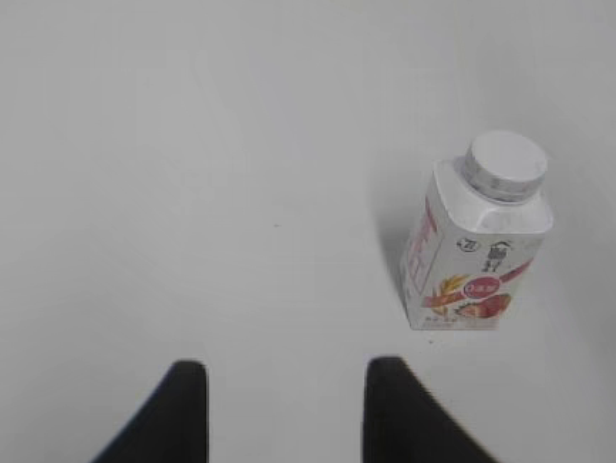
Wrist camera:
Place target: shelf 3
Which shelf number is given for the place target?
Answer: Shelf 3
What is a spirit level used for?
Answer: A spirit level is used to check whether a surface is perfectly horizontal or vertical.
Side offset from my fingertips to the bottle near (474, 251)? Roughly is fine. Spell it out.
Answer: ten centimetres to the right
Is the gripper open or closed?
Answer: It is open.
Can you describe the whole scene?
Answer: A small white bottle with a pink and red label stands on a plain, pale surface. Two dark gripper fingers reach in from the bottom edge with a gap between them. The rest of the surface is mostly empty apart from a few tiny specks.
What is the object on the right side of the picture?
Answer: It is a small, boxy white drink bottle with a white cap and strawberries pictured on its label.
